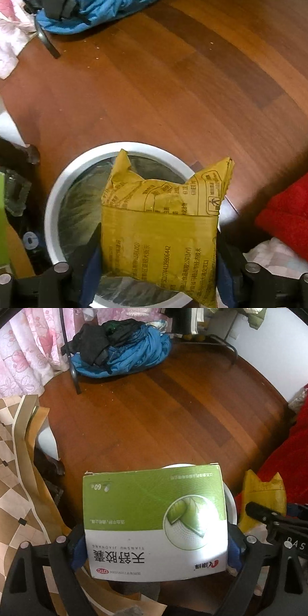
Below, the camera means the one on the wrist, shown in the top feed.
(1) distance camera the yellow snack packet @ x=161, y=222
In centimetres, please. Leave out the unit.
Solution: 9.1
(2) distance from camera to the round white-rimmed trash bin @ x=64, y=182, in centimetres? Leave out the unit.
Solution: 27.7
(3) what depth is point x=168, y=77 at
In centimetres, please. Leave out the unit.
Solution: 61.5
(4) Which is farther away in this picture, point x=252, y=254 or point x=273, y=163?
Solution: point x=273, y=163
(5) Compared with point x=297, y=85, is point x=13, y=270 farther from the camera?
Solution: No.
